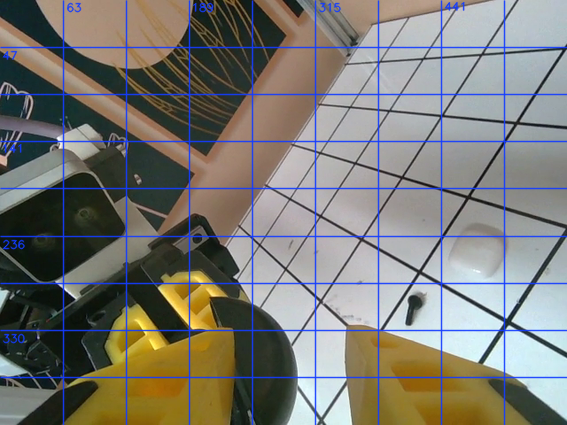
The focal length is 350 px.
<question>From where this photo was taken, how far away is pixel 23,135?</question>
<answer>approximately 0.575 m</answer>
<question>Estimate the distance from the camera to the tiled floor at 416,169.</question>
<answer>approximately 0.462 m</answer>
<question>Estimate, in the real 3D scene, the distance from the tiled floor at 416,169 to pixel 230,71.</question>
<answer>approximately 0.437 m</answer>
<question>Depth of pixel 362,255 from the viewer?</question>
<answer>approximately 0.458 m</answer>
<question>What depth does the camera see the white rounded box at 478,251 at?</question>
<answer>approximately 0.354 m</answer>
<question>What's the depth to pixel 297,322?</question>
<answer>approximately 0.486 m</answer>
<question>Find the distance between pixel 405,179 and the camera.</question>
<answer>approximately 0.467 m</answer>
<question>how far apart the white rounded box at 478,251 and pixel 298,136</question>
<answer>approximately 0.451 m</answer>
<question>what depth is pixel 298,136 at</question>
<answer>approximately 0.722 m</answer>
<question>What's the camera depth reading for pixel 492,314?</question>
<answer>approximately 0.319 m</answer>
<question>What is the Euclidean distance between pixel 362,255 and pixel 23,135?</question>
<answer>approximately 0.578 m</answer>
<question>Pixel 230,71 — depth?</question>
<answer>approximately 0.703 m</answer>
